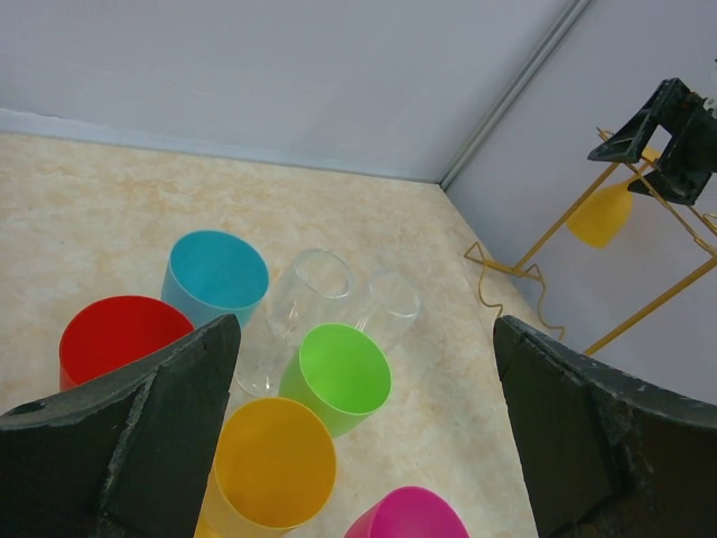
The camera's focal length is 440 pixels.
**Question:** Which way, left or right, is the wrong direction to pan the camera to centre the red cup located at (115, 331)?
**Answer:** right

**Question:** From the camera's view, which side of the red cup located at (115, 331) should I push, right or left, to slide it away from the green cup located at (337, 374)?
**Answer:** right

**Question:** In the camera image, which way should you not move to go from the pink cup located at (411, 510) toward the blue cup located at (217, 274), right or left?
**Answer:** right

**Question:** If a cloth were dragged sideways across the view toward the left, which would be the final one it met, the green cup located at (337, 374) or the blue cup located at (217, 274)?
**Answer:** the blue cup

